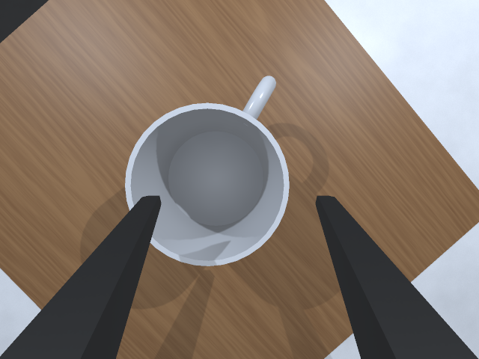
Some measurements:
Which way should the end effector shift to line up with the mug at (211, 180), left or right?
Left, that's it.

Determine the left-right offset of the point at (415, 230) from the fingertips. Use cm.
Just about 16.4 cm to the right.

If I wanted my jaws lined up with the point at (172, 277), how far would I slide sideways (cm)?
Something like 6.0 cm to the left.

Sideways, where's the point at (292, 341) compared to the fingertips (cm)?
Estimate: 4.9 cm to the right.

Tell me how much farther the gripper must advance to line up with the mug at (211, 180). Use cm.
8.4 cm in the pointing direction.

